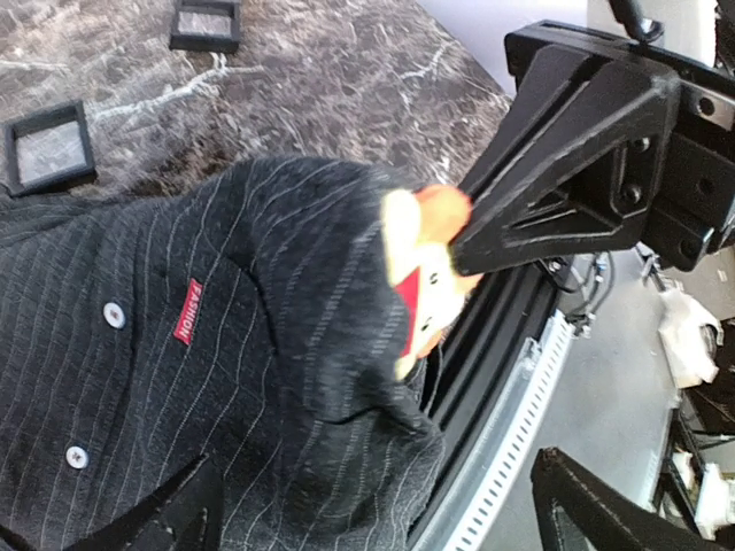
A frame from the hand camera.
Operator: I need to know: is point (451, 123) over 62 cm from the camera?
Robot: no
